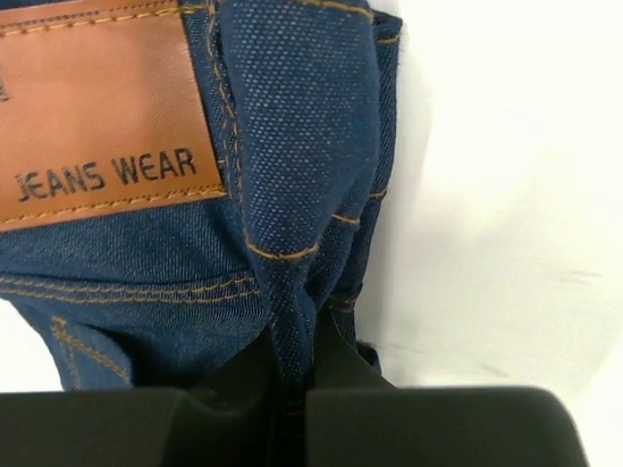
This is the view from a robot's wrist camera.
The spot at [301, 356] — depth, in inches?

Around 4 in.

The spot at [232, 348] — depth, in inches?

Around 5 in.

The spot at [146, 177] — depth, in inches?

Around 5 in.

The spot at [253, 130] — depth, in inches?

Around 3 in.

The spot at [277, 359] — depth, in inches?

Around 4 in.

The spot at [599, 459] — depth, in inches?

Around 6 in.

